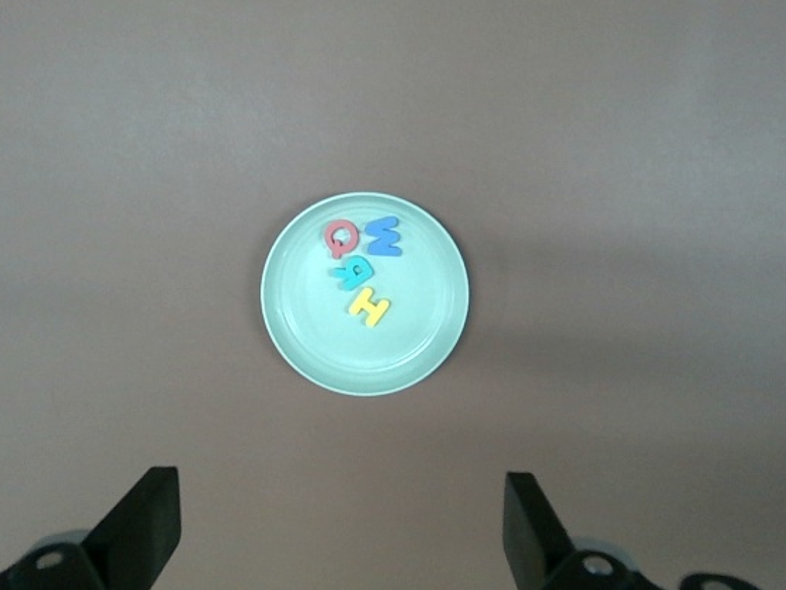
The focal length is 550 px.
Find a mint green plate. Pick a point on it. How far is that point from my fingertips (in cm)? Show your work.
Where the fingertips would meet: at (342, 499), depth ~ 16.4 cm
Mint green plate: at (355, 356), depth ~ 56.4 cm
Forward = object depth - fingertip depth = 56.4 - 16.4 = 40.0 cm
Right of the fingertips ~ -1.2 cm
Down from the fingertips ~ 0.5 cm
Total distance = sqrt(forward**2 + right**2 + down**2) = sqrt(40.0**2 + (-1.2)**2 + 0.5**2) = 40.0 cm
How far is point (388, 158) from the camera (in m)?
0.533
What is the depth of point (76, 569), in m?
0.106
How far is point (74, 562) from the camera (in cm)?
10.9
